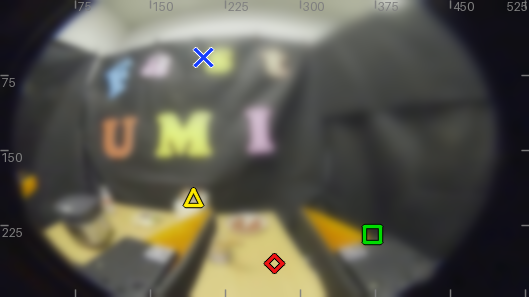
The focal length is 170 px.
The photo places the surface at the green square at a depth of 25 inches.
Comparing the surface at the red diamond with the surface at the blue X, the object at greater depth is the surface at the blue X.
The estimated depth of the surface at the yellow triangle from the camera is 26 inches.
